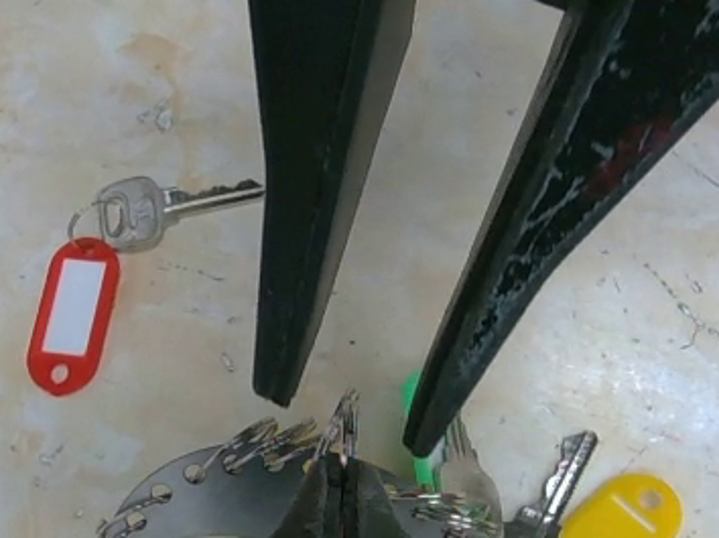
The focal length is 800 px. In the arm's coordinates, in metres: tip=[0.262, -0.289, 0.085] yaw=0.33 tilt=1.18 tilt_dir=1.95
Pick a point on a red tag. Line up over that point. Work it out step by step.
Red tag: pixel (76, 307)
Where the gripper would land: (382, 532)
Offset right in the picture: about -0.090 m
Offset up in the picture: about 0.067 m
Picture right, in the arm's axes = (cos(yaw), sin(yaw)) = (cos(0.33), sin(0.33)) = (0.946, 0.324)
Picture up, in the arm's axes = (-sin(yaw), cos(yaw)) = (-0.324, 0.946)
Move = offset right * picture right + offset up * picture up = -0.090 * (0.946, 0.324) + 0.067 * (-0.324, 0.946) = (-0.107, 0.034) m
Goal = tip + move = (0.262, -0.289) + (-0.107, 0.034) = (0.155, -0.255) m
Distance to move = sqrt((-0.107)^2 + 0.034^2) = 0.112 m
Lined up before moving (within 0.02 m)? 0.112 >= 0.02, so no
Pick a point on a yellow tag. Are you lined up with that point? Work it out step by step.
Yellow tag: pixel (626, 524)
Where the gripper would land: (382, 532)
Offset right in the picture: about 0.065 m
Offset up in the picture: about 0.001 m
Picture right, in the arm's axes = (cos(yaw), sin(yaw)) = (cos(0.33), sin(0.33)) = (0.946, 0.324)
Picture up, in the arm's axes = (-sin(yaw), cos(yaw)) = (-0.324, 0.946)
Move = offset right * picture right + offset up * picture up = 0.065 * (0.946, 0.324) + 0.001 * (-0.324, 0.946) = (0.061, 0.022) m
Goal = tip + move = (0.262, -0.289) + (0.061, 0.022) = (0.323, -0.267) m
Distance to move = sqrt(0.061^2 + 0.022^2) = 0.065 m
Lined up (within 0.02 m)? 0.065 >= 0.02, so no
